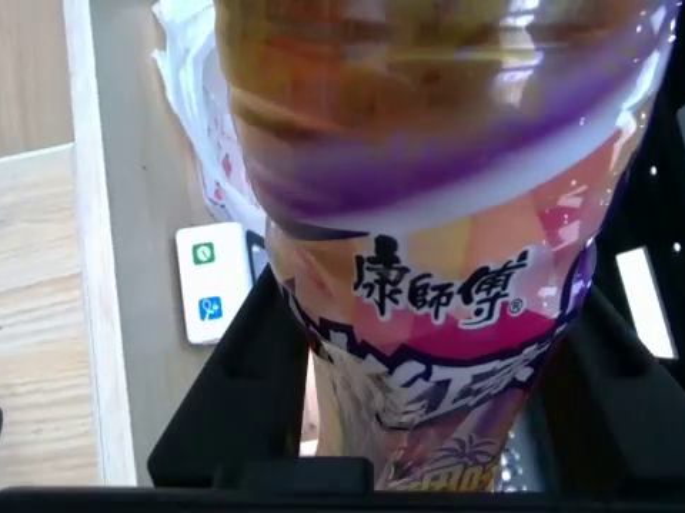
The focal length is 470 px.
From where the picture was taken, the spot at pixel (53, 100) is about 32.3 cm away.
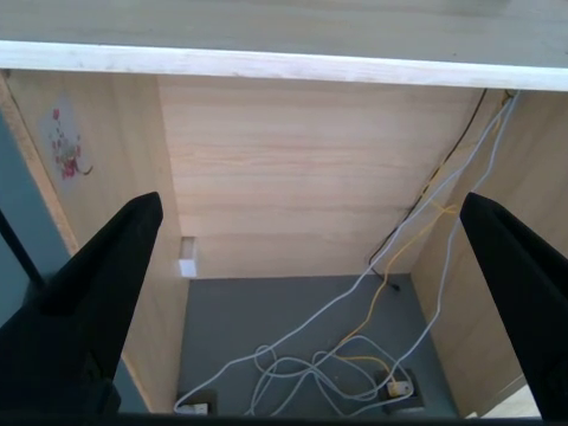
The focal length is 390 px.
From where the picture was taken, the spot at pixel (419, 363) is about 114.8 cm away.
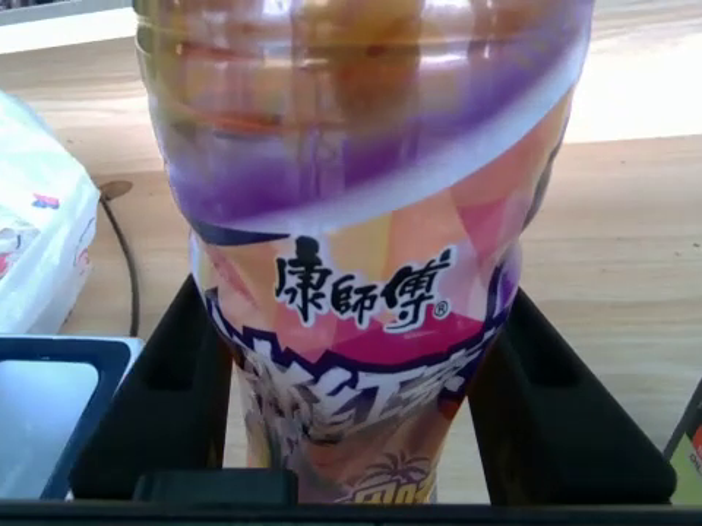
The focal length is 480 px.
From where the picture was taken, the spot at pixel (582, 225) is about 35.9 cm away.
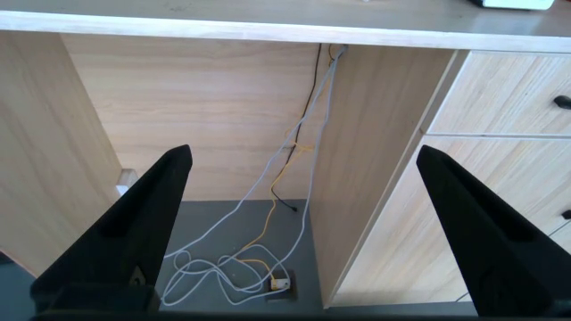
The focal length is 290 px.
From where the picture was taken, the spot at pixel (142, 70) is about 87.4 cm away.
